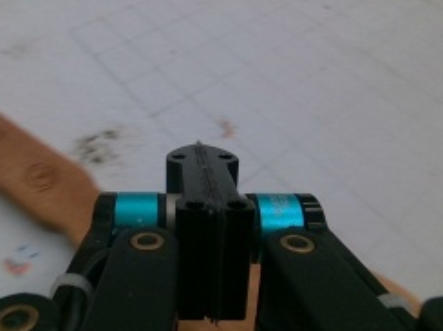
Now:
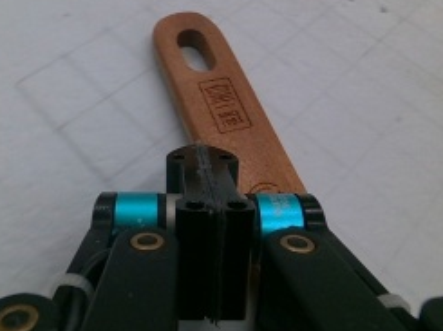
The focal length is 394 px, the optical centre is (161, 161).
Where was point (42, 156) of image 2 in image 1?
[83, 69]
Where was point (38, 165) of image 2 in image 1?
[80, 73]
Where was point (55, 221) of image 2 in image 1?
[88, 101]
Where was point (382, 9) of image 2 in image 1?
[325, 7]
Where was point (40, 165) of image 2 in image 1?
[81, 73]
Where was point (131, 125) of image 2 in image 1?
[141, 58]
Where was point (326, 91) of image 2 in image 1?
[275, 49]
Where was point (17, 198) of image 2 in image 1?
[66, 88]
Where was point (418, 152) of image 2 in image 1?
[333, 87]
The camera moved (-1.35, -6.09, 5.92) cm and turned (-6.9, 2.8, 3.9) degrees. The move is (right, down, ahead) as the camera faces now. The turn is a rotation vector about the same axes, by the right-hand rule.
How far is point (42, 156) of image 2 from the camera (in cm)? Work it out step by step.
Match in image 1: (83, 69)
Lens distortion: small
With the camera's turn undone = (83, 69) rotated by (6.9, -2.8, -3.9) degrees = (52, 22)
Disparity in y = 22 - 156 = -134 px
Pixels from centre = 22 - 161 = -139 px
Depth = (focal length * move down - pixels from centre * move ahead) / disparity = (394 * (-6.09) - (-139) * 5.92) / (-134) = (-2399.46 - (-822.88)) / (-134) = -1576.58 / (-134) = 11.8 cm
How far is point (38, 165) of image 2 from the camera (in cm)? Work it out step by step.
Match in image 1: (80, 73)
Lens distortion: small
With the camera's turn undone = (80, 73) rotated by (6.9, -2.8, -3.9) degrees = (49, 27)
Disparity in y = 27 - 165 = -138 px
Pixels from centre = 27 - 161 = -134 px
Depth = (focal length * move down - pixels from centre * move ahead) / disparity = (394 * (-6.09) - (-134) * 5.92) / (-138) = (-2399.46 - (-793.28)) / (-138) = -1606.18 / (-138) = 11.6 cm
